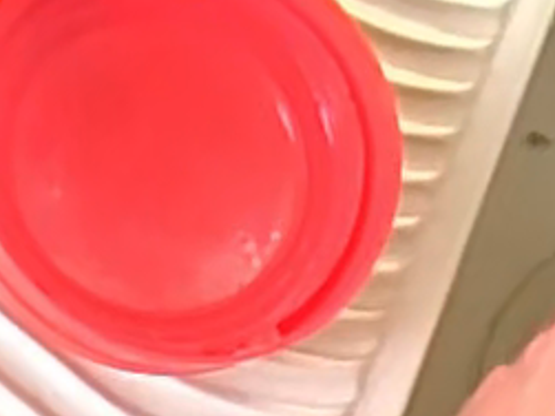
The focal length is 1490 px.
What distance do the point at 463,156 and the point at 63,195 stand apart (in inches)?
4.75

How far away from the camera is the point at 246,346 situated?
0.365m

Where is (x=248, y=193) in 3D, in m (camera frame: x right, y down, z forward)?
(-0.008, -0.004, 0.387)

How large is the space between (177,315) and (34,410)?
1.73 inches

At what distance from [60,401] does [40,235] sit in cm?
4.3

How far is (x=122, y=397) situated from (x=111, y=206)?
0.049m

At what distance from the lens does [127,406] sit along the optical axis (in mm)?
379

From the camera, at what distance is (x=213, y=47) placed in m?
0.389

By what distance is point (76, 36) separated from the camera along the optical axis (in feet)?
1.232

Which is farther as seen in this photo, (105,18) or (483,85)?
(483,85)

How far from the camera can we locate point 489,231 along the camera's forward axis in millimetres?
609

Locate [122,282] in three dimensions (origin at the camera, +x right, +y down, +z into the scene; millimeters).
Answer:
(-39, 18, 368)

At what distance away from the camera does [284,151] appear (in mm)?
392

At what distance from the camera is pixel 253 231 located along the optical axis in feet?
1.263

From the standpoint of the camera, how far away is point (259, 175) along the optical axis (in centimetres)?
39.0

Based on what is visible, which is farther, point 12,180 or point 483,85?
point 483,85

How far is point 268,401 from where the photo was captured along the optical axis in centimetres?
39.2

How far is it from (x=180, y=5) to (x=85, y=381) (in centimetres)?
10.0

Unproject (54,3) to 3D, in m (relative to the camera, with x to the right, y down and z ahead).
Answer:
(-0.056, -0.051, 0.372)

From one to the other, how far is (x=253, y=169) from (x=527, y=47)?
98mm
